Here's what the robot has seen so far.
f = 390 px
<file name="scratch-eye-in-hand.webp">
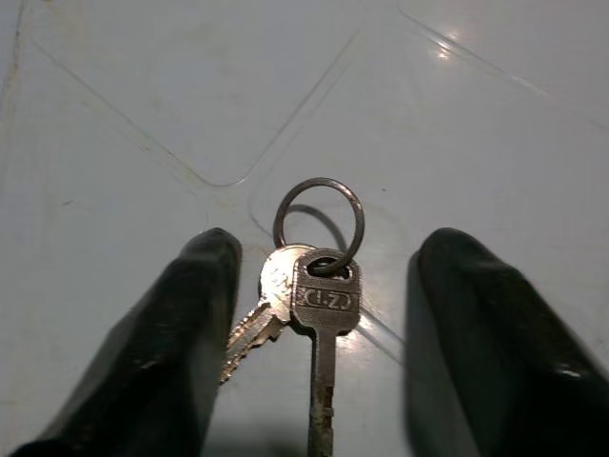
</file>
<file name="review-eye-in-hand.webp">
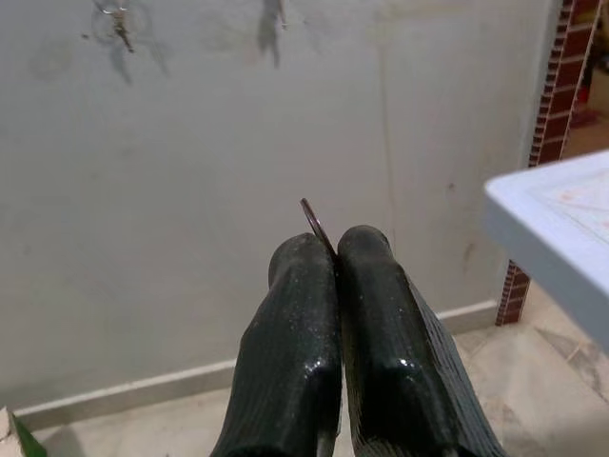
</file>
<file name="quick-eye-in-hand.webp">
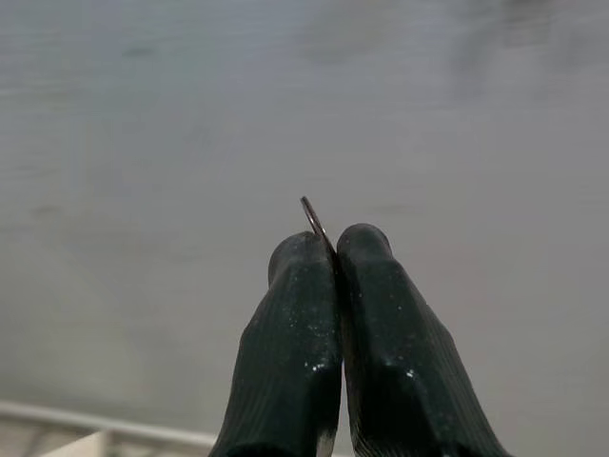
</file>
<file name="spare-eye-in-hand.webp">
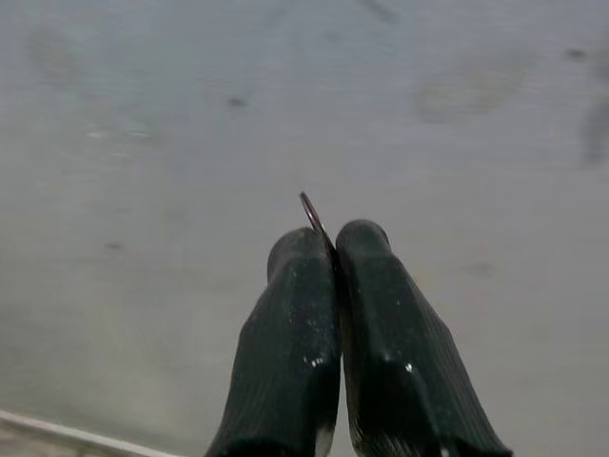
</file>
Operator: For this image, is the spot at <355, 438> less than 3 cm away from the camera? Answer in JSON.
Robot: {"result": false}
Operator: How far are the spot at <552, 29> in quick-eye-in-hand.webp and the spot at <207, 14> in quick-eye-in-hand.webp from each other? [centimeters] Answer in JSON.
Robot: {"result_cm": 23.3}
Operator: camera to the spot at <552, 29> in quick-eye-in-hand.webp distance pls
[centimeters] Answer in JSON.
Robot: {"result_cm": 24.9}
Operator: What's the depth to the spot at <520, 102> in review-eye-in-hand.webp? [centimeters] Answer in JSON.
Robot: {"result_cm": 77.1}
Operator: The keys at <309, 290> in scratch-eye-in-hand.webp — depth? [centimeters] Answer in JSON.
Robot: {"result_cm": 9.7}
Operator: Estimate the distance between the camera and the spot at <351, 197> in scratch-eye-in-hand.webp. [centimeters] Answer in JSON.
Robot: {"result_cm": 11.7}
